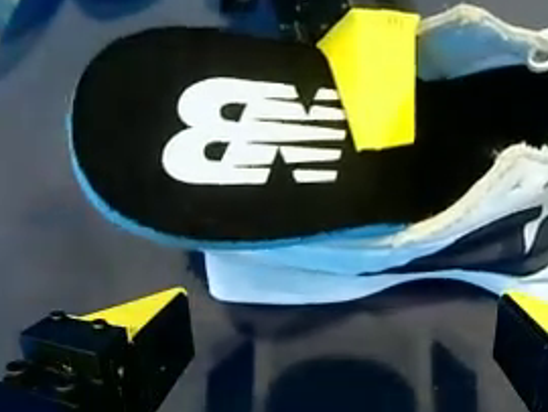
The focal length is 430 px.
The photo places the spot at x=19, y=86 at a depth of 12 in.
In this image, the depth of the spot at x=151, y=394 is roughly 4 in.
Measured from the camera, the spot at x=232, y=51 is 4 in away.
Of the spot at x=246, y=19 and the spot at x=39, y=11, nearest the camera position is the spot at x=246, y=19.
